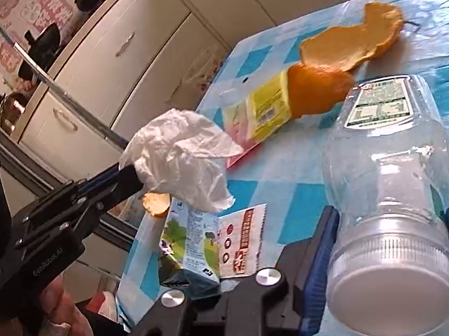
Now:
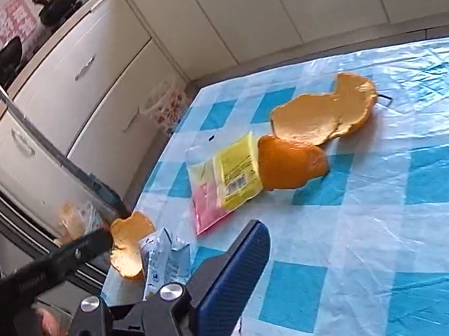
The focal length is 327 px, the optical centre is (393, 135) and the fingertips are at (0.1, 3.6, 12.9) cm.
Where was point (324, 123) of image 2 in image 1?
[352, 53]
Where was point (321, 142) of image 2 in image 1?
[349, 68]
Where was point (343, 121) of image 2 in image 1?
[370, 48]
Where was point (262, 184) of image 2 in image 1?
[291, 112]
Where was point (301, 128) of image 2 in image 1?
[331, 59]
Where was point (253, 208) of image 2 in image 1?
[281, 136]
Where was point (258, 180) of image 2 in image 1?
[287, 109]
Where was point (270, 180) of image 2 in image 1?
[298, 106]
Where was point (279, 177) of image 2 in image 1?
[306, 102]
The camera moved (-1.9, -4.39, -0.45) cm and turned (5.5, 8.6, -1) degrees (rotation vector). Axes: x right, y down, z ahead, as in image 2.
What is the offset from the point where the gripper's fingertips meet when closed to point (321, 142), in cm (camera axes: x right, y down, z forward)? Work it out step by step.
Same point in image 1: (349, 68)
Lens distortion: small
With the camera's turn undone = (349, 68) rotated by (-5.5, -8.6, 1) degrees = (300, 97)
Shift in y = 97 − 142 = -45 px
Pixels from centre = 97 − 135 = -38 px
Depth = (focal length × move down − pixels from centre × move ahead) ÷ shift = (327 × (-4.39) − (-38) × (-0.45)) ÷ (-45) = (-1435.53 − 17.1) ÷ (-45) = -1452.63 ÷ (-45) = 32.3 cm
Right of the camera = (x − centre x) × depth ÷ focal length = (321 − 393) × 32.3 ÷ 327 = -7.1 cm
Down from the camera = (y − centre y) × depth ÷ focal length = (142 − 135) × 32.3 ÷ 327 = 0.7 cm
From the fingertips = (right, down, depth) − fingertips = (-7.1, 0.7, 32.3) − (0.1, 3.6, 12.9) = (-7.2, -2.9, 19.4) cm
Would the fingertips close on that exact spot? no
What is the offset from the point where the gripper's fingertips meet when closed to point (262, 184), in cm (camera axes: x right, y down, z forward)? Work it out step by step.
Same point in image 1: (291, 112)
Lens distortion: too large to triangulate
Estimated depth ≈ 30.5 cm
Right of the camera ≈ -13.0 cm
Down from the camera ≈ 4.9 cm
From the fingertips = (right, down, depth) − fingertips = (-13.0, 4.9, 30.5) − (0.1, 3.6, 12.9) = (-13.1, 1.3, 17.6) cm
Would the fingertips close on that exact spot? no
